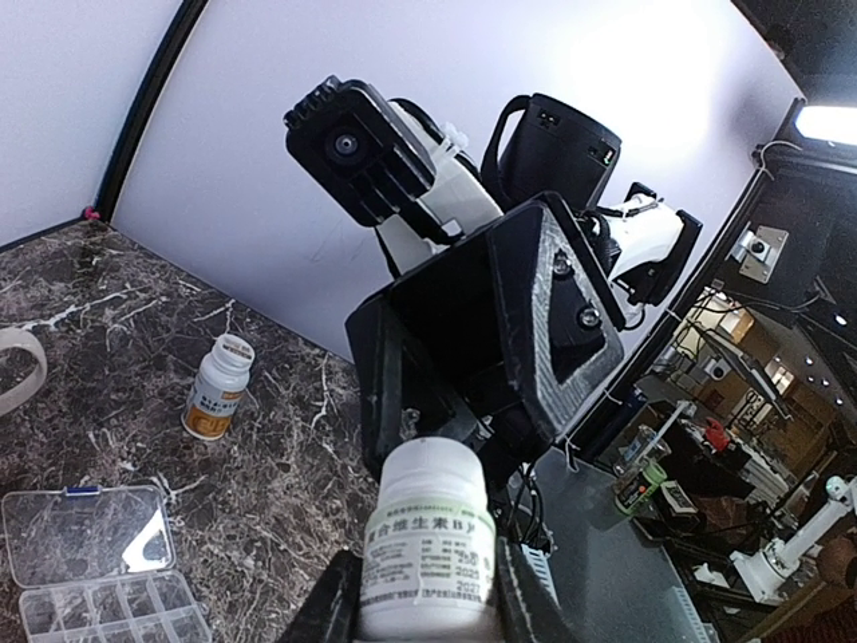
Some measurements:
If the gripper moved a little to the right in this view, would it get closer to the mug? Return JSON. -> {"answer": "no"}
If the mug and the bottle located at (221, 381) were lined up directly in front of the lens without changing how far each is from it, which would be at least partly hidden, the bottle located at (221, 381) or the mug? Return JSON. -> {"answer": "the bottle"}
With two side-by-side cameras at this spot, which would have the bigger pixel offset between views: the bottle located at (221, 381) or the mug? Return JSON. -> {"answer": "the mug"}
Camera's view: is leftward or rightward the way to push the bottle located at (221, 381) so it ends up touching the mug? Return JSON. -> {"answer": "leftward"}
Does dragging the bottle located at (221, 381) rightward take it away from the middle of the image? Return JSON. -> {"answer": "no"}
